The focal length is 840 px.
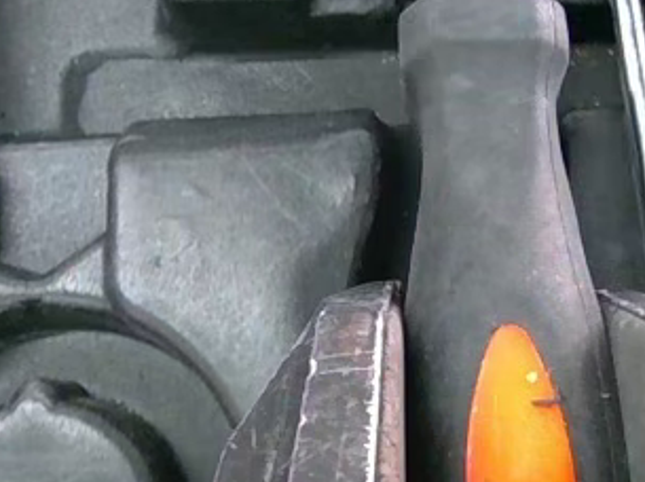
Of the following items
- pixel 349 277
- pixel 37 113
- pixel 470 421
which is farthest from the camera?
pixel 37 113

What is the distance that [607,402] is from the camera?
0.268 feet

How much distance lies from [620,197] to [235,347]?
0.057m

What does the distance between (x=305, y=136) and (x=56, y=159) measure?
0.035 meters

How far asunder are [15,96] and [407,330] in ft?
0.248

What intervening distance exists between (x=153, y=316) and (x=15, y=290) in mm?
20

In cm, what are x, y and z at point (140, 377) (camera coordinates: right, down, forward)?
(-2.3, 1.8, 11.0)

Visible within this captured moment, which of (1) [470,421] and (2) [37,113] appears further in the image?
(2) [37,113]

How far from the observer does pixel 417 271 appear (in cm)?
9.2

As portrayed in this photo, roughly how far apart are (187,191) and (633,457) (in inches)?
2.47

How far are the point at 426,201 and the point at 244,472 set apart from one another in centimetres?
3.9

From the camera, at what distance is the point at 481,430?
78 millimetres

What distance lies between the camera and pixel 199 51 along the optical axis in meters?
0.132

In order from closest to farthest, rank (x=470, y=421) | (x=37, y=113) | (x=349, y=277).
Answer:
(x=470, y=421) → (x=349, y=277) → (x=37, y=113)

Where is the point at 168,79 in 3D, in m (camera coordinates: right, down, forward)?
(-0.023, -0.024, 0.132)

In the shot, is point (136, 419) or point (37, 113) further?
point (37, 113)

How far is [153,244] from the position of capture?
0.350 feet

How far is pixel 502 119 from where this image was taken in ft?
0.299

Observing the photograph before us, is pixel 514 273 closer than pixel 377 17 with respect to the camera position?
Yes

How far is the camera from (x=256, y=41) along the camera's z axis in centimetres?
12.9

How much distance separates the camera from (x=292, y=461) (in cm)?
6.5

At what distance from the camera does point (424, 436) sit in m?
0.082

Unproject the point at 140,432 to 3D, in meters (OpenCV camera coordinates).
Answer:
(-0.022, 0.024, 0.105)
